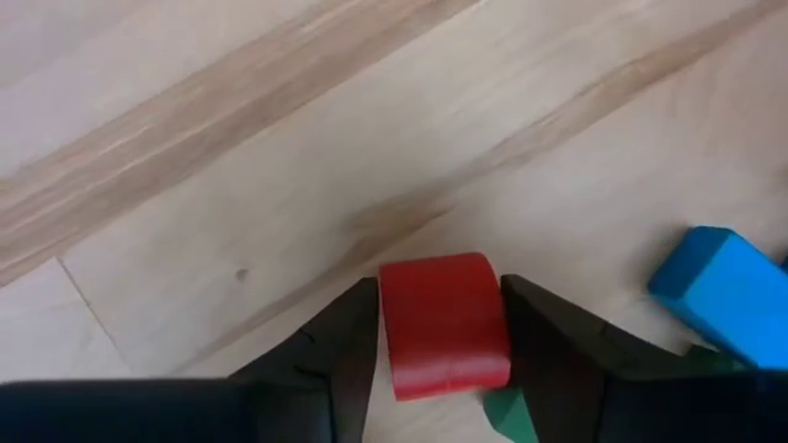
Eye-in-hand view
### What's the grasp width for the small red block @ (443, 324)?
2.7 cm.

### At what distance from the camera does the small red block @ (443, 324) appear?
9.1 cm.

